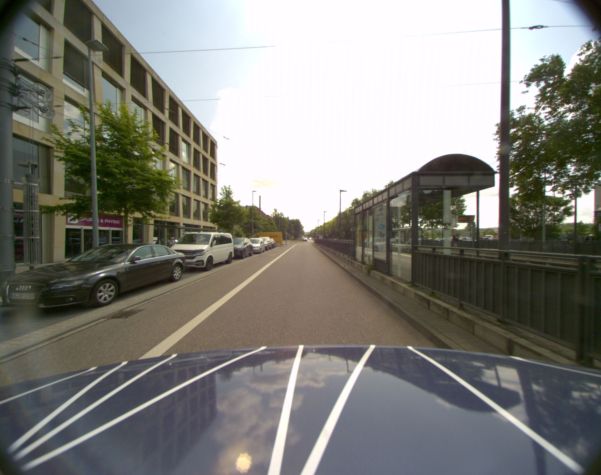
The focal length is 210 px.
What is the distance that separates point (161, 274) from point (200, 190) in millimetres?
28800

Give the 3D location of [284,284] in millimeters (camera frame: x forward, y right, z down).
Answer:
(7625, -615, 1616)

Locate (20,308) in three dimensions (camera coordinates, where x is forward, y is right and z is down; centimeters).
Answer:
(415, -552, 135)

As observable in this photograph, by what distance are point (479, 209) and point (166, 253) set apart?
30.5 ft

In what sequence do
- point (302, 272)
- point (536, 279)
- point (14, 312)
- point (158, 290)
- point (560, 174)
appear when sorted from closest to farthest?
point (14, 312) → point (536, 279) → point (158, 290) → point (302, 272) → point (560, 174)

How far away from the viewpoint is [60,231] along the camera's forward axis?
13.5 meters

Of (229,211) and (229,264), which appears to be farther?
(229,211)

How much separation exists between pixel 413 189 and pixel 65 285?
7.66m

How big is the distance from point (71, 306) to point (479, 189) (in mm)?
9040

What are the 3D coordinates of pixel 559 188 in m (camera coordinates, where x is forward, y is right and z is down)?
(23.12, 28.26, -5.60)

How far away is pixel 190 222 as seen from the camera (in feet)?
95.3

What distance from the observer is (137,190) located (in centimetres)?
959

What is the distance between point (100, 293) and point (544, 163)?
3520 centimetres

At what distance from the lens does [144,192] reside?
35.1 feet

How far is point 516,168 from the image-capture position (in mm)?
20419

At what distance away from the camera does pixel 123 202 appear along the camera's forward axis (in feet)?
35.3

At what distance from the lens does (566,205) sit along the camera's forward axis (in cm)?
3304

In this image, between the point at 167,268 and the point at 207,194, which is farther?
the point at 207,194

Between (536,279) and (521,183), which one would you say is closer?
(536,279)

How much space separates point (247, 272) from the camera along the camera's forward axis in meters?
10.8

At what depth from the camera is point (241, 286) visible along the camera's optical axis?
760 cm

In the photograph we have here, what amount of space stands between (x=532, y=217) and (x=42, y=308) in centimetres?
5375

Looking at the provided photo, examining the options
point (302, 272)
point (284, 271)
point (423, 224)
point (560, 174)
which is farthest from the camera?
point (423, 224)
